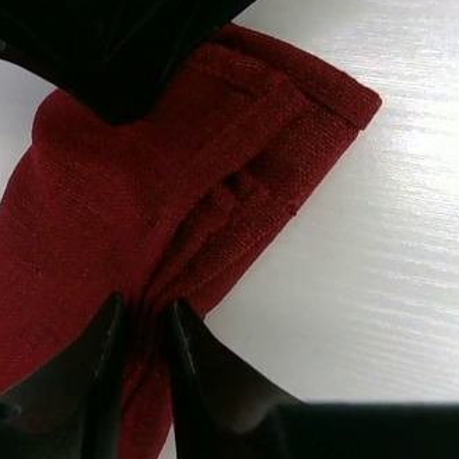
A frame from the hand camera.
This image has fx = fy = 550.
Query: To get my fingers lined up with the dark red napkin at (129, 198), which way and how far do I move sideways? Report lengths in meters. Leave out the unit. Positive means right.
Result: -0.004
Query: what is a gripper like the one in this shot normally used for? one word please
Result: grasping
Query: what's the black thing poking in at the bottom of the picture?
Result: it's part of the gripper, with its fingers at the fabric.
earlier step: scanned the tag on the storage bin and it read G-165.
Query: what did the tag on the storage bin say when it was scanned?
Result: the tag on the storage bin read G-165.
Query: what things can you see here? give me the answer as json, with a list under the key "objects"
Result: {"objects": ["dark red cloth", "black gripper fingers", "white tabletop"]}
